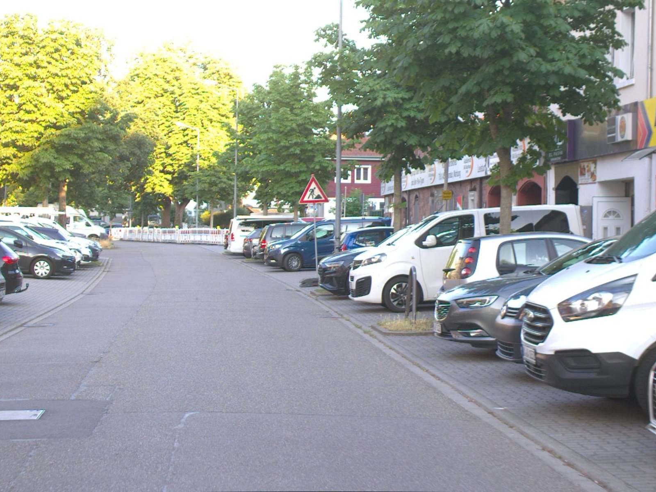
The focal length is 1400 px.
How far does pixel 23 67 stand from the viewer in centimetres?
5260

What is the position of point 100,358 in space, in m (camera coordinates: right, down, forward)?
(-2.82, 1.38, 17.42)

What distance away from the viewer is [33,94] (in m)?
51.0

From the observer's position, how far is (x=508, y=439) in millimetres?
11201

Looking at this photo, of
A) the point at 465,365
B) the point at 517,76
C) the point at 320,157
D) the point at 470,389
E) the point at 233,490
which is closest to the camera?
the point at 233,490

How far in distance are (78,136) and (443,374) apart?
122ft

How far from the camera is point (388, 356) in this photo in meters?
18.6

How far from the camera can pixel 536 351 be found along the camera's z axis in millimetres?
12055

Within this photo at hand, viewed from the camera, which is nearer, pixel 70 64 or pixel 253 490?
pixel 253 490

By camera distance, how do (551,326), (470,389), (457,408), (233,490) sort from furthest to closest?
1. (470,389)
2. (457,408)
3. (551,326)
4. (233,490)

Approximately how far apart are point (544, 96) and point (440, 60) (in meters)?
1.64

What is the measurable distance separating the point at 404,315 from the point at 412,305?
253mm

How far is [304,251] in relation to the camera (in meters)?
48.7

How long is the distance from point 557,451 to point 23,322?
15505 mm

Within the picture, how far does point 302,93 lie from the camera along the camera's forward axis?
59237mm

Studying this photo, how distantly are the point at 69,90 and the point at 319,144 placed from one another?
37.0 ft

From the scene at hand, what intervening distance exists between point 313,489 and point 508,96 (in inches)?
483

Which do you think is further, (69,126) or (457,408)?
(69,126)

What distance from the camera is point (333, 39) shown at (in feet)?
117

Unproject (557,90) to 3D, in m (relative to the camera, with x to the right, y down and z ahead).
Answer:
(3.27, -2.20, 19.98)

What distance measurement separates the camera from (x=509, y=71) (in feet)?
64.6

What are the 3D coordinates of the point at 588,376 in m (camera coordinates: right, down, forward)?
(2.07, 1.03, 11.19)

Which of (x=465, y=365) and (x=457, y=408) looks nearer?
(x=457, y=408)
